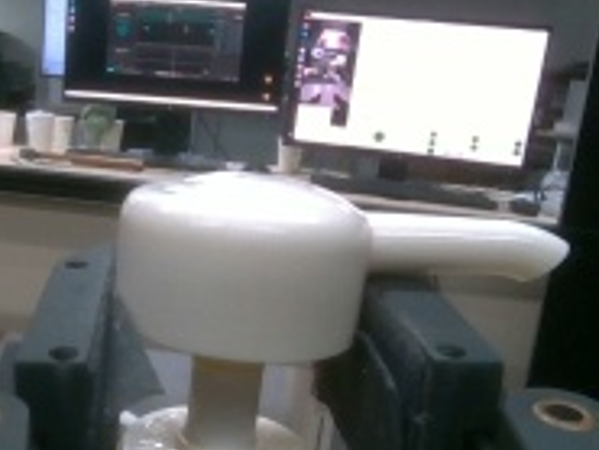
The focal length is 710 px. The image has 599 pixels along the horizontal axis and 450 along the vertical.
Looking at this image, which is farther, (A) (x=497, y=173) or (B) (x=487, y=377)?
(A) (x=497, y=173)

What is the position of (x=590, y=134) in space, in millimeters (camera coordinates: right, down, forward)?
(453, -143, 1235)

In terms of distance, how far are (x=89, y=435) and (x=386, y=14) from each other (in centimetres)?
185.9

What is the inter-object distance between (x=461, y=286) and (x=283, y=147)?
59.8 cm

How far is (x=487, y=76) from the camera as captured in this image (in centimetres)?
185.6

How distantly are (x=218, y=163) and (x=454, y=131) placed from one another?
633 mm

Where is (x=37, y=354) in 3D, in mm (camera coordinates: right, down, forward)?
(-28, 14, 71)

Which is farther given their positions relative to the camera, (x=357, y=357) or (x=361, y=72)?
(x=361, y=72)

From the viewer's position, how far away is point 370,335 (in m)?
0.094

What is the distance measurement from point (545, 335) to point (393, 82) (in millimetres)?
787

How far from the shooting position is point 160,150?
2041 mm

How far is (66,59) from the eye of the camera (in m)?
1.892

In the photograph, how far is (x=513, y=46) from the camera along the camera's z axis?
1843 millimetres

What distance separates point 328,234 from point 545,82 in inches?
74.99

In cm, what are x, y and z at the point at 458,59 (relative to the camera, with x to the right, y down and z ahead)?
(37.5, -40.4, 185.0)

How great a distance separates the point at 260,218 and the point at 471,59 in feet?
6.095

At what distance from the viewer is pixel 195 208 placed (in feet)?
0.272

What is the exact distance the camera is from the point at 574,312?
130.4cm

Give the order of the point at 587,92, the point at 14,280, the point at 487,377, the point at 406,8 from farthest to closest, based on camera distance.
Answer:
the point at 406,8
the point at 14,280
the point at 587,92
the point at 487,377

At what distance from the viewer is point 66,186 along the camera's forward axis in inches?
44.02

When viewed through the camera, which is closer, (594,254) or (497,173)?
(594,254)

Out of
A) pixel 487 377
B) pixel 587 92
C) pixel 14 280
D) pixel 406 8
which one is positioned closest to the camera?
pixel 487 377

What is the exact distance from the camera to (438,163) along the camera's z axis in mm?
1906
